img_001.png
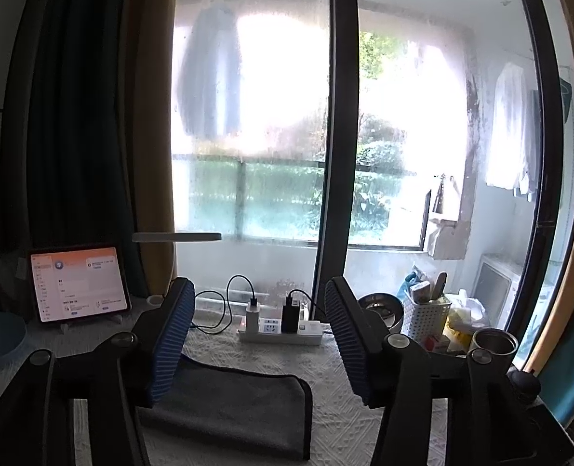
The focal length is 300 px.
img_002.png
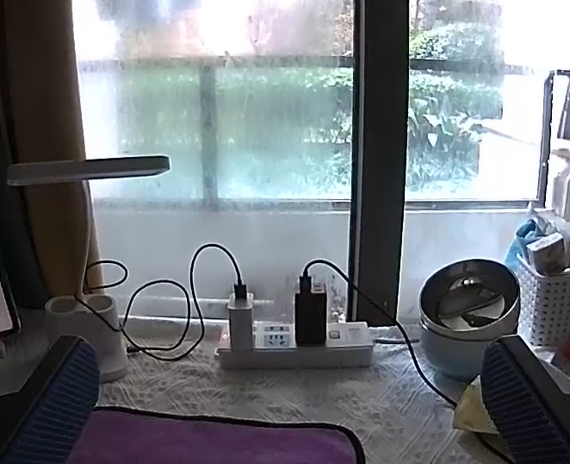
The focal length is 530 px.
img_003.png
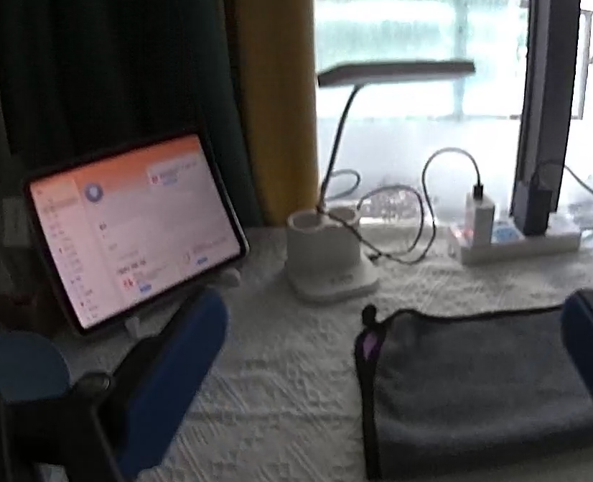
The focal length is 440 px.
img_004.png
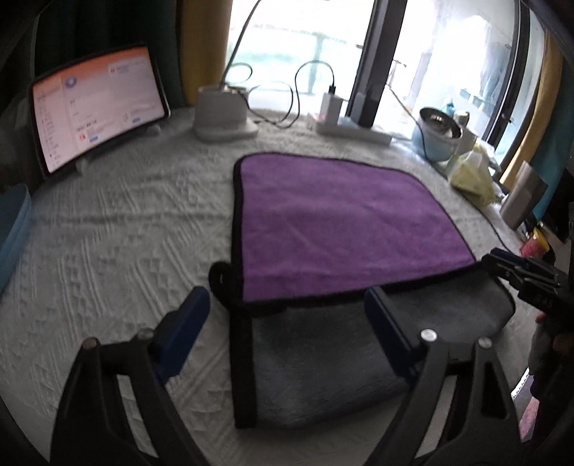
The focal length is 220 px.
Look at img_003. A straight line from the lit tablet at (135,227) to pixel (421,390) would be 14 in long.
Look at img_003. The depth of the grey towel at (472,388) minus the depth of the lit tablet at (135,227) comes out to -5 in.
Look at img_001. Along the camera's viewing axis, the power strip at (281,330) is 26 in out.
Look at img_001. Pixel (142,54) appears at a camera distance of 20 in.
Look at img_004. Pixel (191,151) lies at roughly 11 in from the camera.
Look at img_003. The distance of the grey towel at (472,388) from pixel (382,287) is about 7 in.
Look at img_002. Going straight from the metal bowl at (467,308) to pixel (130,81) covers 22 in.
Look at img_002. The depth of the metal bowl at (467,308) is 24 in.
